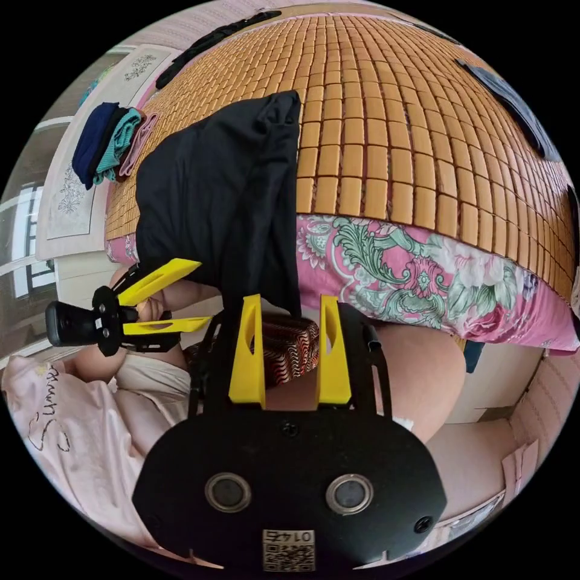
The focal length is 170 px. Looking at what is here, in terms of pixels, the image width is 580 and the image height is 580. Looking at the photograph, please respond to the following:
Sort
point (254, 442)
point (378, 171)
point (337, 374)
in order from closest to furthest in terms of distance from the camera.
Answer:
point (254, 442) → point (337, 374) → point (378, 171)

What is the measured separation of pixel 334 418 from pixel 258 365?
3.8 cm

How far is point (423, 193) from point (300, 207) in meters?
0.14

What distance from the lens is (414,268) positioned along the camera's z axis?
0.490ft

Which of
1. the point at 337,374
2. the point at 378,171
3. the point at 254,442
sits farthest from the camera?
the point at 378,171

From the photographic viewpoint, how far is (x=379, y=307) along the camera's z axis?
0.600 ft

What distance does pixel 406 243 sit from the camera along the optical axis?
0.14m

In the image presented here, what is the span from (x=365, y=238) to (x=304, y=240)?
0.07 metres

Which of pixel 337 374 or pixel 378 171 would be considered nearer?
pixel 337 374

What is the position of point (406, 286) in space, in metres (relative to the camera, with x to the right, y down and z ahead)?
(0.131, -0.010, 0.160)

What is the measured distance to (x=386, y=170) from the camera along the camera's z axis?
12.9 centimetres

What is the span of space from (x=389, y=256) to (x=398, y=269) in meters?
0.02

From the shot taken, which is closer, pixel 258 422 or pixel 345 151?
pixel 258 422

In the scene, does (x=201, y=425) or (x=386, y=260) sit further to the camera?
(x=386, y=260)

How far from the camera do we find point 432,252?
0.441 ft

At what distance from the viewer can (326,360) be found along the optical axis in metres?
0.07

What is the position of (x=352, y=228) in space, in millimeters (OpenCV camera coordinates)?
(70, -72, 167)

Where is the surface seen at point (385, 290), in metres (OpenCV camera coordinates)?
(0.110, -0.005, 0.173)

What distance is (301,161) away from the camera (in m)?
0.17

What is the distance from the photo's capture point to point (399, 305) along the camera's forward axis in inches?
6.75

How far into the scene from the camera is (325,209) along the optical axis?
17.0cm

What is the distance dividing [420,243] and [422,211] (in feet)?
0.11

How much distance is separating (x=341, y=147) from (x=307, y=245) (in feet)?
0.42
